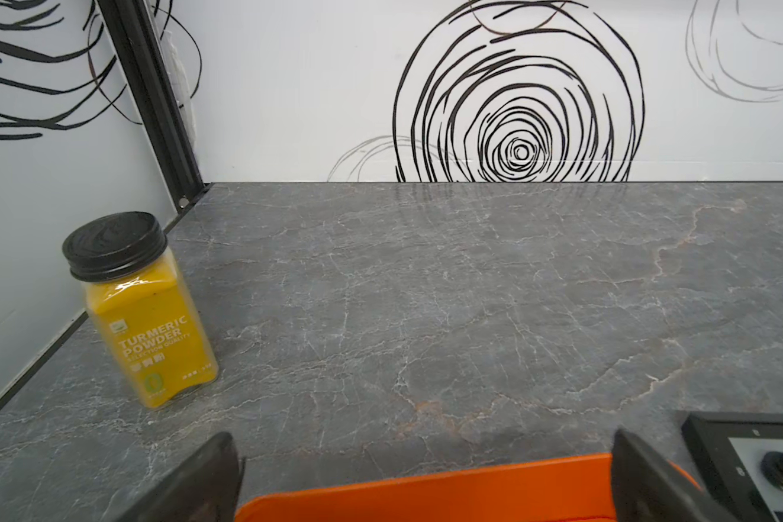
### If this photo were rotated a quarter turn clockwise, which part would the board located at x=728, y=440 end up in, bottom or top?
1) top
2) bottom
2) bottom

### Which vertical edge of the frame is not the closest one to the board located at x=728, y=440, right or left?
1) right
2) left
2) left

